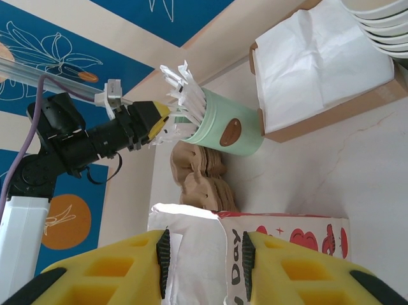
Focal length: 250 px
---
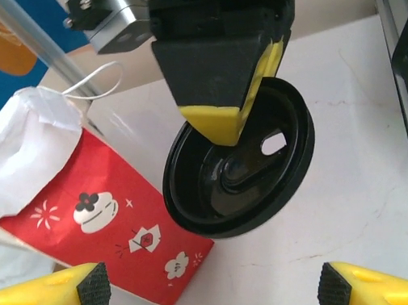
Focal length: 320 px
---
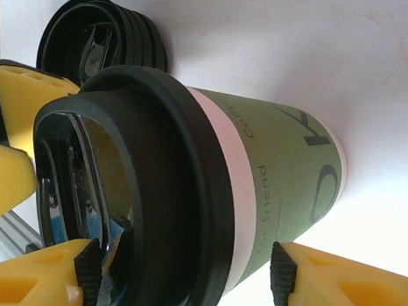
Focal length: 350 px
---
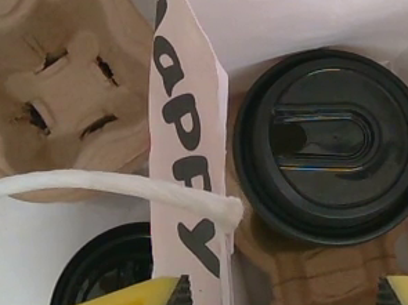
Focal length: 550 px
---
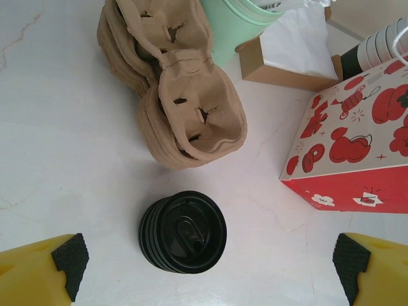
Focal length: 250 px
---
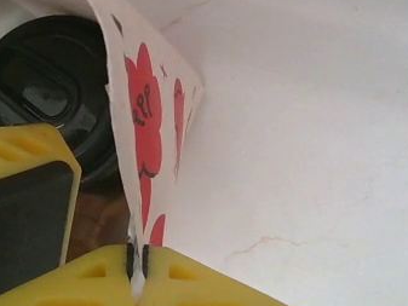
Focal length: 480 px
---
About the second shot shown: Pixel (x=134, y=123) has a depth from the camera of 71.8 centimetres.
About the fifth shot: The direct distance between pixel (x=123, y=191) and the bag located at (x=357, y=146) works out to 31.9 centimetres.
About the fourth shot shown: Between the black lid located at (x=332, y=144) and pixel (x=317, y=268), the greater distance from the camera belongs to pixel (x=317, y=268).
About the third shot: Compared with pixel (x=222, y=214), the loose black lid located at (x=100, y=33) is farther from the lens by 15.0 centimetres.
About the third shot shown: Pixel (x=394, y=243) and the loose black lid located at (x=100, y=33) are 22.1 centimetres apart.
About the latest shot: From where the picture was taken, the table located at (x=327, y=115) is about 33.9 centimetres away.
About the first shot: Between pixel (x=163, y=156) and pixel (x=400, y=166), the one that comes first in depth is pixel (x=400, y=166).
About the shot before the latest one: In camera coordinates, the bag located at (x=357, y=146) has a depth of 34.0 centimetres.
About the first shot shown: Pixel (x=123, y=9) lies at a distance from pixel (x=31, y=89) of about 44.5 centimetres.
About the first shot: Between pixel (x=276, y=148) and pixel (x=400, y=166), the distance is 19.9 centimetres.
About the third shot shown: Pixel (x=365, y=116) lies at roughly 16.8 centimetres from the camera.
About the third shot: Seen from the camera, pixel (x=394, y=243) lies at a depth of 16.6 centimetres.
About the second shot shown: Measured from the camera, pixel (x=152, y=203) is 33.7 centimetres away.
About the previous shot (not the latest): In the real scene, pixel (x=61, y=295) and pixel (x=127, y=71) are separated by 24.3 centimetres, point to point.
